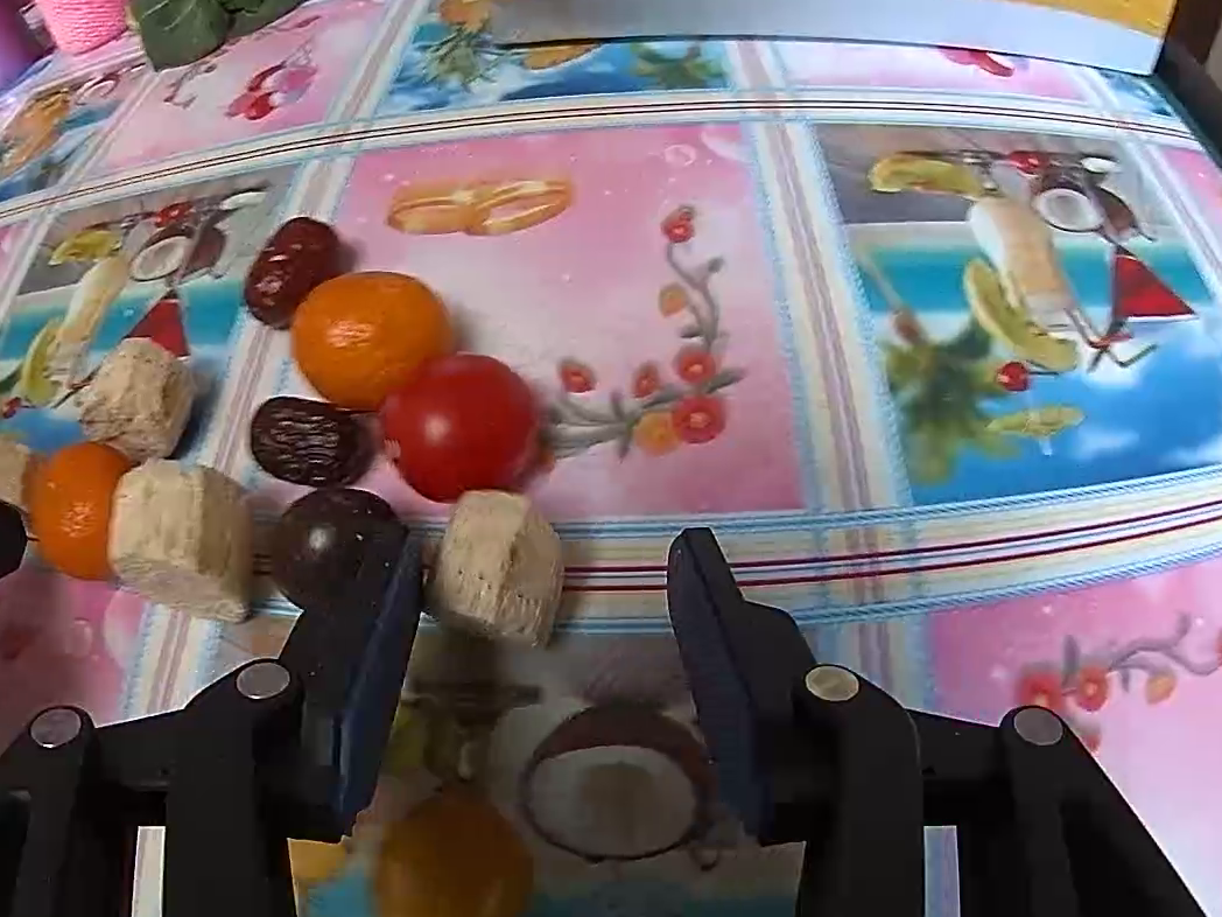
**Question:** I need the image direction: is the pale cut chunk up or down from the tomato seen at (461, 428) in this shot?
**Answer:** down

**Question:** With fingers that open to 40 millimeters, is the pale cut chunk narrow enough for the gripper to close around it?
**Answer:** yes

